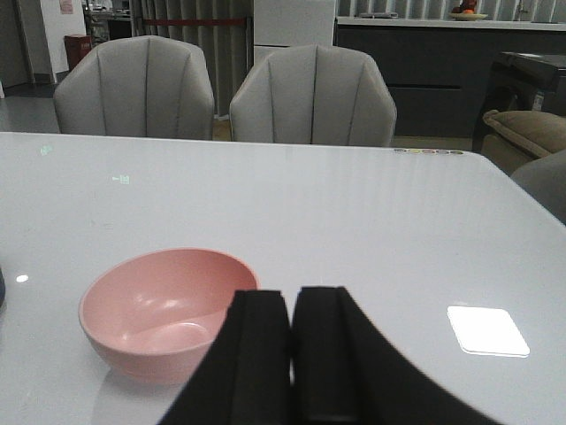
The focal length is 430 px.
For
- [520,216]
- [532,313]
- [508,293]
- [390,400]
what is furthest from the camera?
[520,216]

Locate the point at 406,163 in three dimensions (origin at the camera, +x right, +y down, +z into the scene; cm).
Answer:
(23.5, -7.3, 81.7)

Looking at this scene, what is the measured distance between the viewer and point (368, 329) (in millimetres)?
91

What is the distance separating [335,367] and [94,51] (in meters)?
1.473

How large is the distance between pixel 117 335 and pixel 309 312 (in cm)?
29.1

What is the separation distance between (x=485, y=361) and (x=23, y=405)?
1.165 ft

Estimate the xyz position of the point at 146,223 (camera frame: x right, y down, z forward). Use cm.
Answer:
(-17.6, 2.8, 57.1)

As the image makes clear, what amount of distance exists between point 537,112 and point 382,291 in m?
1.314

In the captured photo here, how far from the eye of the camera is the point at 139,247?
514 mm

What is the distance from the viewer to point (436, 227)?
1.899ft

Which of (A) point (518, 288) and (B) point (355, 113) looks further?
(B) point (355, 113)

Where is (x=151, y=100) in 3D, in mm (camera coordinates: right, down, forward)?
(-404, -319, 1371)

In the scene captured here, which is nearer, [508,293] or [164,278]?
[164,278]

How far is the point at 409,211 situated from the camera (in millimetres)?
626

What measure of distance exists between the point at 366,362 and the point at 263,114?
1.225 metres

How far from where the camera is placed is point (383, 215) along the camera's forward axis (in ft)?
1.996

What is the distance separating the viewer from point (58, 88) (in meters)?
1.267

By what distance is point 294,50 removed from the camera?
1310 mm

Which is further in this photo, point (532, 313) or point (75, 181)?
point (75, 181)

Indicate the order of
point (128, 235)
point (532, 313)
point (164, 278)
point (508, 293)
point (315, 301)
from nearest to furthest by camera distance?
point (315, 301) < point (164, 278) < point (532, 313) < point (508, 293) < point (128, 235)

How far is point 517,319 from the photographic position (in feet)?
1.357

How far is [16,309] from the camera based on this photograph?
40.6 cm

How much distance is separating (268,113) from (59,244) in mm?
855
